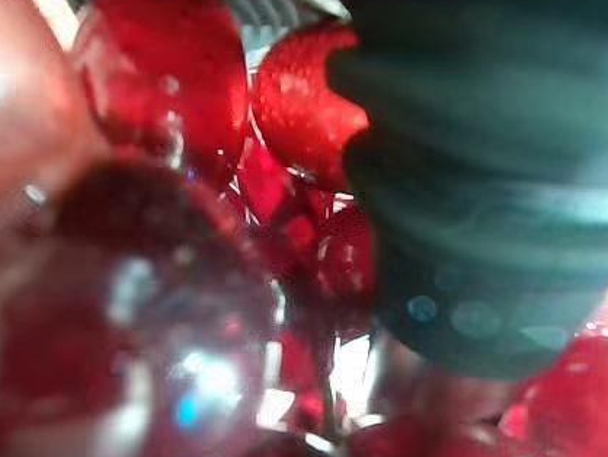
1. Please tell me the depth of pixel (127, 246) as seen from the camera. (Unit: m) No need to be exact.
I'd say 0.07 metres.
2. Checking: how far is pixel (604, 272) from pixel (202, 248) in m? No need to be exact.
approx 0.06 metres
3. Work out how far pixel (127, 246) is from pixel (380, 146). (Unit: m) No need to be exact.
Around 0.04 metres.
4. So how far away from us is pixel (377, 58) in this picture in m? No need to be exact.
I'd estimate 0.06 metres.
